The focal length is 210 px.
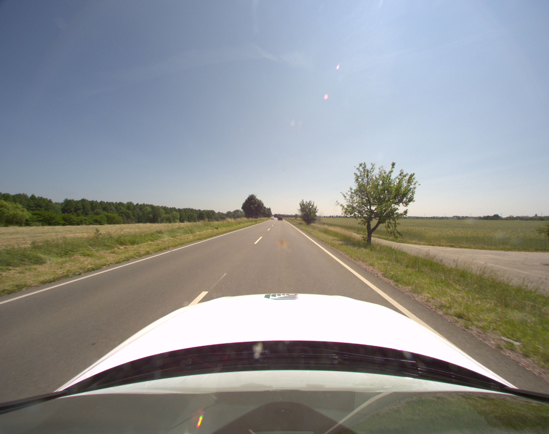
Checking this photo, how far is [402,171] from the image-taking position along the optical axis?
1186cm

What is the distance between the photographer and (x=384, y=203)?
11550mm

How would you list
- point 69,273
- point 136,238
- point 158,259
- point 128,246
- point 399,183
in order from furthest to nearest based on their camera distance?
point 399,183
point 136,238
point 128,246
point 158,259
point 69,273

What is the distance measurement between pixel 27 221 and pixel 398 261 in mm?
86161

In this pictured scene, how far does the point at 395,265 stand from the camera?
6918 mm

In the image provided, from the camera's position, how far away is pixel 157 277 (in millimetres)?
5361

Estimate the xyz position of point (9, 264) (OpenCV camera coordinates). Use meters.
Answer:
(-7.85, 1.40, 5.99)

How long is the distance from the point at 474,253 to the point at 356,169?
32.1 feet

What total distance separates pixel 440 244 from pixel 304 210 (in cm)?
2843

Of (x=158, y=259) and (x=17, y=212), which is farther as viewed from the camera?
(x=17, y=212)

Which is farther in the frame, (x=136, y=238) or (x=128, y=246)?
(x=136, y=238)

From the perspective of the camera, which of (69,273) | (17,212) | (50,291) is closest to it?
(50,291)

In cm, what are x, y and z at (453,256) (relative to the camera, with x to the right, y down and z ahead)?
(1134, 258, 1330)

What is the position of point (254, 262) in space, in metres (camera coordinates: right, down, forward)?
(-0.82, 1.59, 7.17)

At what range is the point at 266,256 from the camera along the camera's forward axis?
26.4ft

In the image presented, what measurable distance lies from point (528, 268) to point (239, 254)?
1412cm

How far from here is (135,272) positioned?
5.82 metres

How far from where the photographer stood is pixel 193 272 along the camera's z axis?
579 centimetres

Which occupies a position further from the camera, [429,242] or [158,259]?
[429,242]

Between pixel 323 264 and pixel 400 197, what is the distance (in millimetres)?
9067

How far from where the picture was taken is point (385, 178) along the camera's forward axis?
12.7 metres

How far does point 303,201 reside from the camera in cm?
4608

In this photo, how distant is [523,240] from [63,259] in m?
29.0
